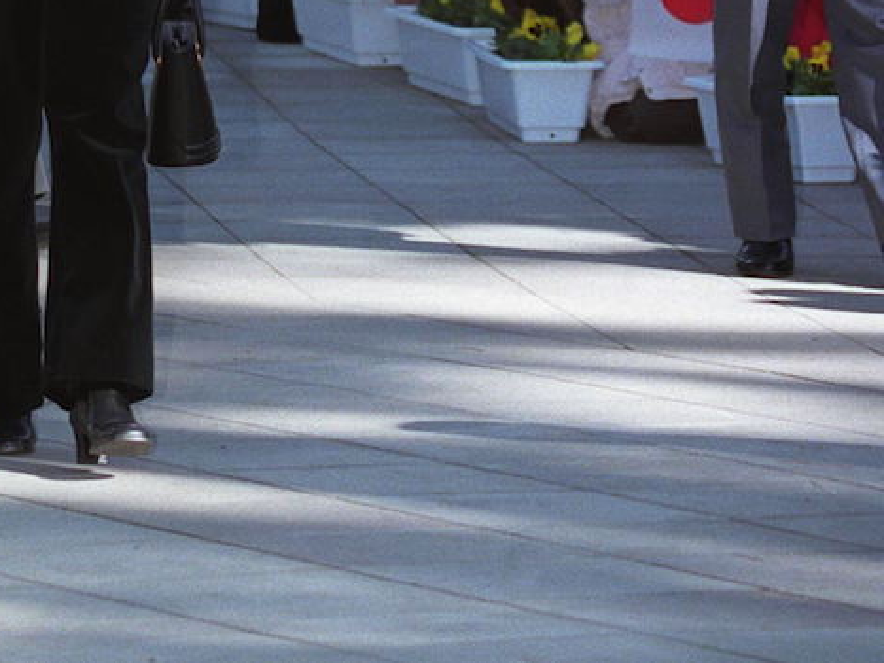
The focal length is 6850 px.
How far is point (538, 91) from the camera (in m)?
19.062
